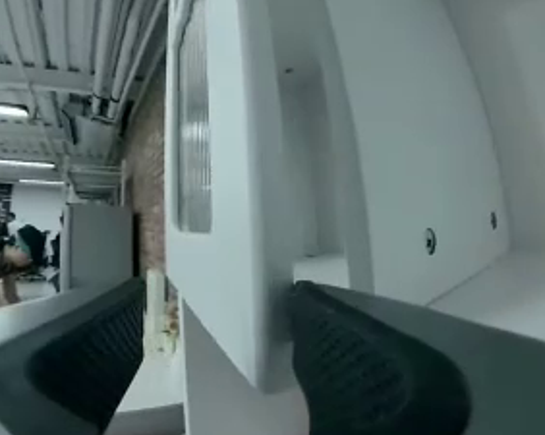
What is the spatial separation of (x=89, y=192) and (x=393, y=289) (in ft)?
10.92

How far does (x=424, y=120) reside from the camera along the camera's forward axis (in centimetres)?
18.1

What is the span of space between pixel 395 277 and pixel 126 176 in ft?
9.70

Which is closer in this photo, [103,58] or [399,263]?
[399,263]

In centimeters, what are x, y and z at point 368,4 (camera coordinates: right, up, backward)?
(7.1, 13.8, -16.3)

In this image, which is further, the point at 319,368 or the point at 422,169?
the point at 422,169

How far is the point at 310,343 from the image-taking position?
0.303 feet

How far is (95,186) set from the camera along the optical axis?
2.73m

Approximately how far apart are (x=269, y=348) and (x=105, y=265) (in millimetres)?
2360

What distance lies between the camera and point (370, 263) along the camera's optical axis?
13.5cm

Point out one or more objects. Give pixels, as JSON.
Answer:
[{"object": "door", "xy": [227, 140]}]

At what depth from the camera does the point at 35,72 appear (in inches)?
78.91

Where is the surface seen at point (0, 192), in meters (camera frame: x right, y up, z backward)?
(-4.656, 0.172, -3.793)

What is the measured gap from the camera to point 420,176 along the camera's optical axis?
0.553 ft

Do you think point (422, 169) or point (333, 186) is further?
point (333, 186)

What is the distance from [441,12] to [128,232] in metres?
2.37

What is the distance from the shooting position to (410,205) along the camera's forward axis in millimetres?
159

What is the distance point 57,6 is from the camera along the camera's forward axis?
135.6cm
